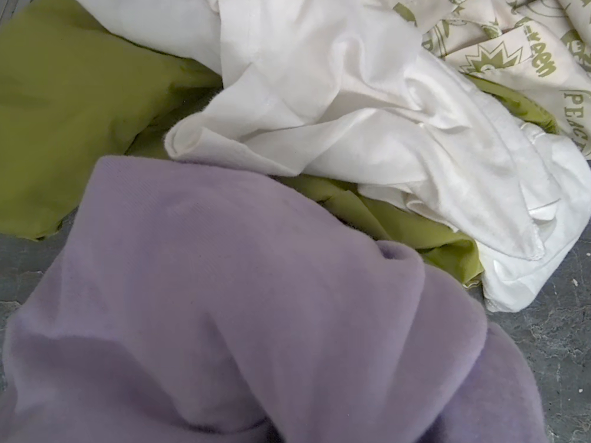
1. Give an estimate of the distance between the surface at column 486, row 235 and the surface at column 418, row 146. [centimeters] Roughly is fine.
5
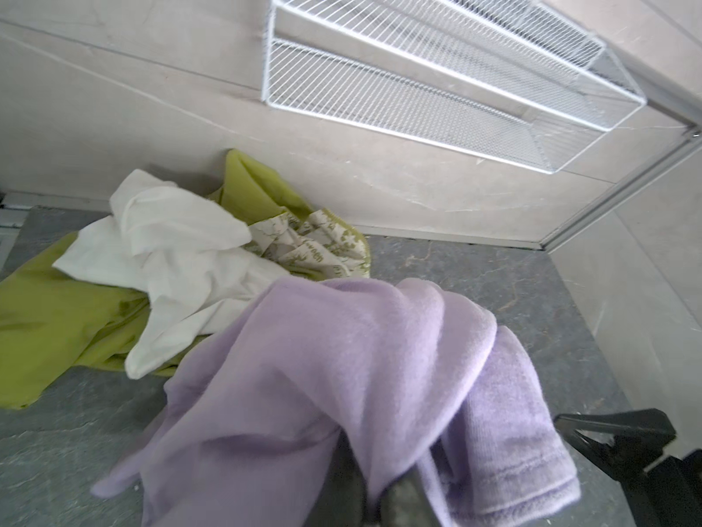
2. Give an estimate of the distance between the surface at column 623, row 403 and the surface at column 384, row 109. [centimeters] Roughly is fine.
78
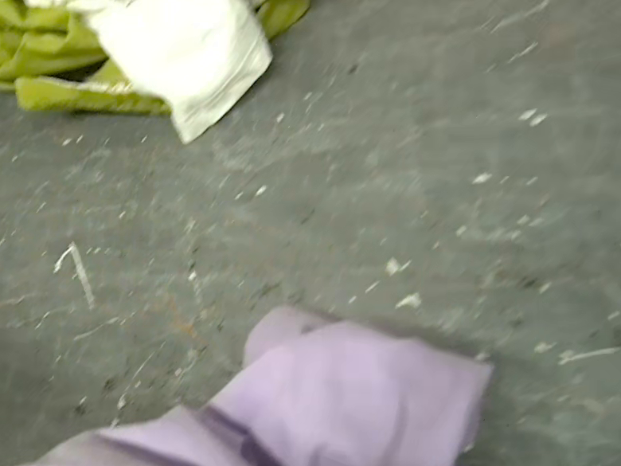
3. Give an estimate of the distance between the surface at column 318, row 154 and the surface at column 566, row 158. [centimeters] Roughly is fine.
14
